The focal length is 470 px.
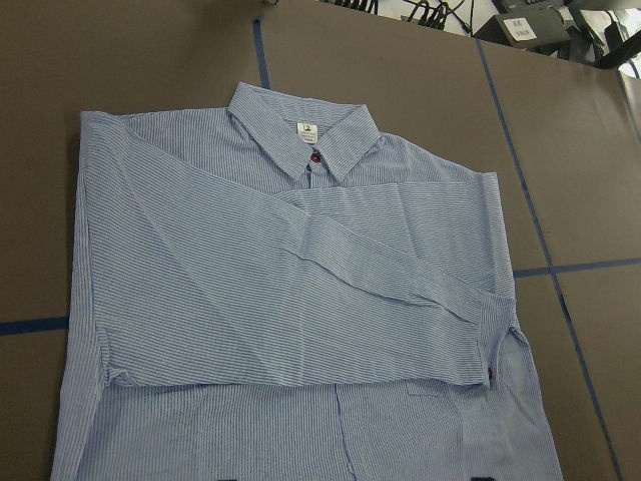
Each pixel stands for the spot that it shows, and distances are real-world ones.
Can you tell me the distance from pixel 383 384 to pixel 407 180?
25.6 cm

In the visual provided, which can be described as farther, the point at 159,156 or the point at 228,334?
the point at 159,156

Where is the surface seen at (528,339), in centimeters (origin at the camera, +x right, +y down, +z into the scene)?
(26.8, 12.4, 60.3)

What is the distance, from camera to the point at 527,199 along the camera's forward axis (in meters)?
0.700

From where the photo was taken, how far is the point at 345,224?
1.728 feet

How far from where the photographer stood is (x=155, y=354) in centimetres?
39.1

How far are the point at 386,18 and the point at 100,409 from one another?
2.055 ft

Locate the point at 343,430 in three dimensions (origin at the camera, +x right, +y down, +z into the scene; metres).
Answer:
(0.021, 0.180, 0.447)

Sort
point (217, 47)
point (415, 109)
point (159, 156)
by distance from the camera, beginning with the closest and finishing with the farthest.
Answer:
point (159, 156) → point (217, 47) → point (415, 109)

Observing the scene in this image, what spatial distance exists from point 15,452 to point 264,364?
0.198 meters

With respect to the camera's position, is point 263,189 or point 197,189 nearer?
point 197,189

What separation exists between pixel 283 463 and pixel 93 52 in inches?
17.01

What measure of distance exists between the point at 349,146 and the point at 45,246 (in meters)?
0.339

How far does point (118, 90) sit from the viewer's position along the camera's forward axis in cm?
45.9

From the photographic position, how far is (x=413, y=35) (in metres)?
0.706

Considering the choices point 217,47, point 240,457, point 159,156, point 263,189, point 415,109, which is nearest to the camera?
point 240,457

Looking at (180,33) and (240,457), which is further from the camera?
(180,33)

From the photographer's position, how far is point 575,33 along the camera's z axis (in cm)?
111.5

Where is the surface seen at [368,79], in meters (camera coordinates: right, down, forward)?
(0.064, -0.221, 0.629)

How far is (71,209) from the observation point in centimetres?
40.3

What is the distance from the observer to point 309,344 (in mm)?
458

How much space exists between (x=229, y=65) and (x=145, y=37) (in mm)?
92

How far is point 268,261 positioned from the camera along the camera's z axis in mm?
466
